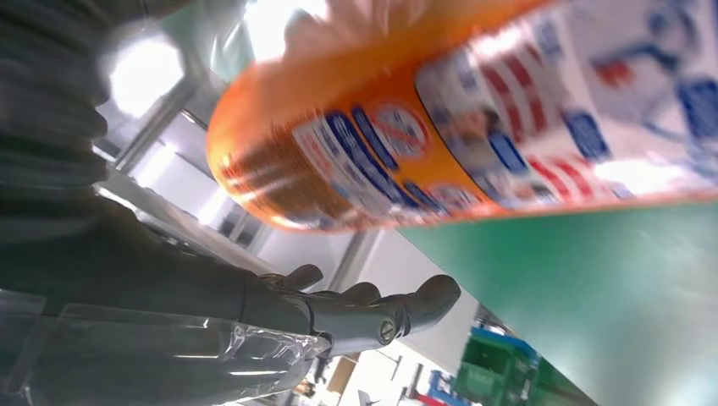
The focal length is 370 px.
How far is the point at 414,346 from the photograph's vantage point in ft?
4.149

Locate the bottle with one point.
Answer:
(474,117)
